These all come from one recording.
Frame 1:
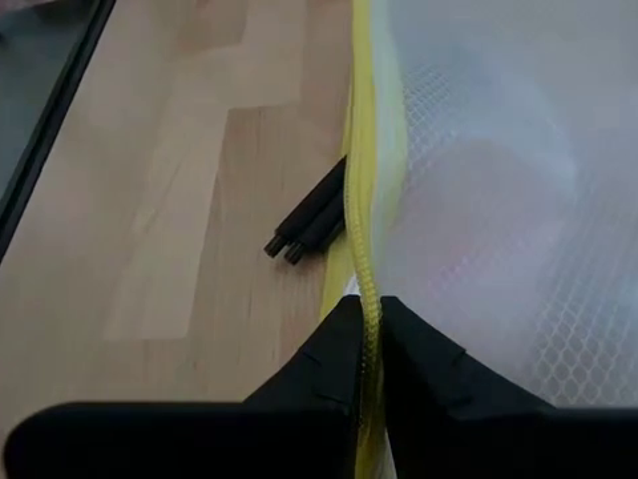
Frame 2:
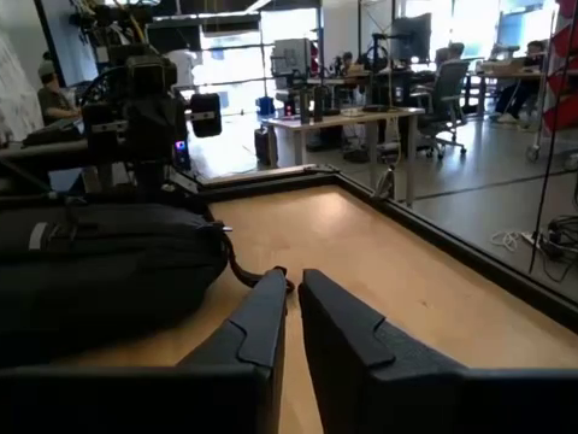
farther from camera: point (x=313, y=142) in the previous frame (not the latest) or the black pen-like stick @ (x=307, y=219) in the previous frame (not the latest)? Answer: point (x=313, y=142) in the previous frame (not the latest)
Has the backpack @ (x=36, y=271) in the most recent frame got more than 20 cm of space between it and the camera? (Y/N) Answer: Y
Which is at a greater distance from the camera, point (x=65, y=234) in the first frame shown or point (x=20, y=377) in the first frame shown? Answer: point (x=65, y=234) in the first frame shown
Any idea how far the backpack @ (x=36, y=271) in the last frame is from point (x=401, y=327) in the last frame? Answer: 33.0 cm
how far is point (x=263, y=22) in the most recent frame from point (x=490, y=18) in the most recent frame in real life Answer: 269.7 cm
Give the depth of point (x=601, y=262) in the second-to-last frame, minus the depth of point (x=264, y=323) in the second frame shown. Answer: 8.5 cm
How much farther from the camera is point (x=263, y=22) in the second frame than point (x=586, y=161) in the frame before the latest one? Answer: 459.4 cm
